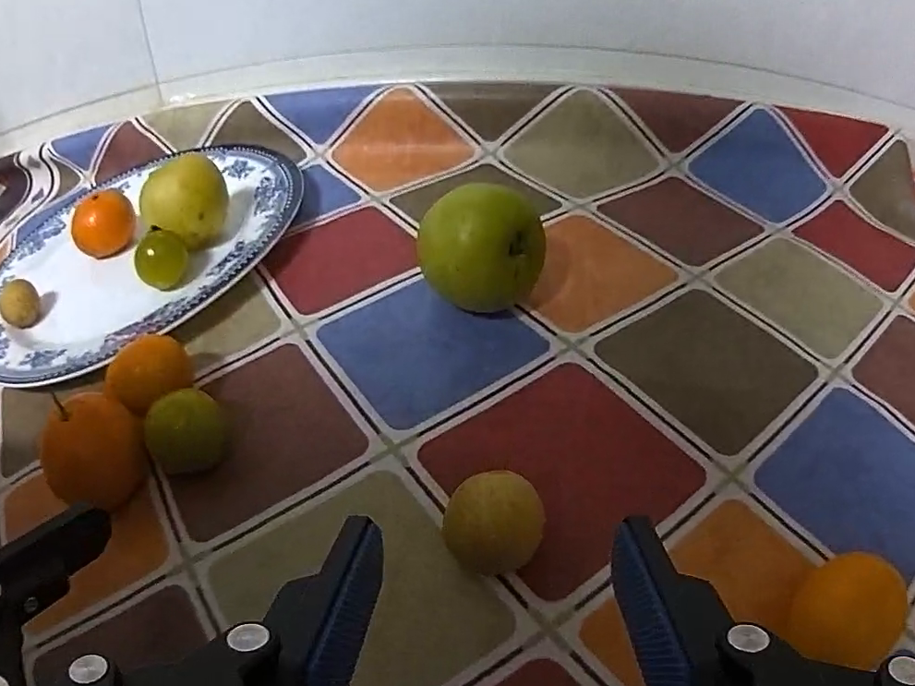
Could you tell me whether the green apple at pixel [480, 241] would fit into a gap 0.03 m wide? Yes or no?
No
